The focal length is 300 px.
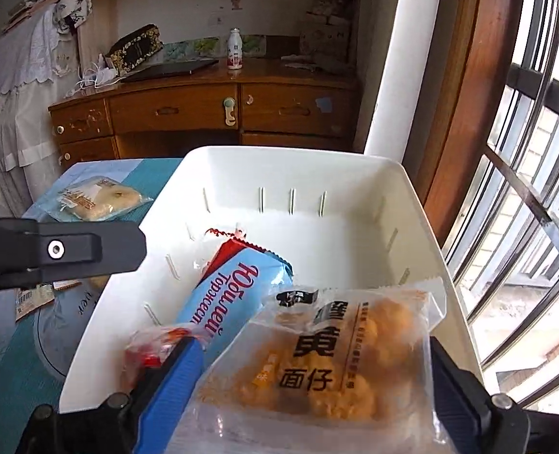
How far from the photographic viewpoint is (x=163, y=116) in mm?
876

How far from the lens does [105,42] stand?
1060 mm

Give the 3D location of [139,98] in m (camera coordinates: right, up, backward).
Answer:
(-0.468, 0.432, -0.839)

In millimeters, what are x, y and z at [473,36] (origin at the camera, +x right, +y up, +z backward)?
(346, 377, -382)

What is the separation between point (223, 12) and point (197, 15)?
128mm

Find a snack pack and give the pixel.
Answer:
(332, 360)

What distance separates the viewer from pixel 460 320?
0.519ft

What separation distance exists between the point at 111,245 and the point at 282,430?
0.278 ft

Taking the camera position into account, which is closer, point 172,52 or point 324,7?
point 324,7

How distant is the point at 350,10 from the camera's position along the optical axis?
91.6 cm

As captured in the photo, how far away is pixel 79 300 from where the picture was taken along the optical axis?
0.268 m

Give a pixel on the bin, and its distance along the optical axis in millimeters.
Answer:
(288,175), 346 millimeters

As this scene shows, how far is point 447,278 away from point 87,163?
656 mm

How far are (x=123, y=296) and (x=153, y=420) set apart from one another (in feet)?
0.486

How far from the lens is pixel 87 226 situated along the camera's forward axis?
0.083 meters

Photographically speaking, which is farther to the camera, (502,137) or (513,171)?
(502,137)

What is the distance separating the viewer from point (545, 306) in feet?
0.952

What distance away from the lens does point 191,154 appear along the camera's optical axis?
31.7 cm

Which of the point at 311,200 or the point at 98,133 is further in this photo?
the point at 98,133
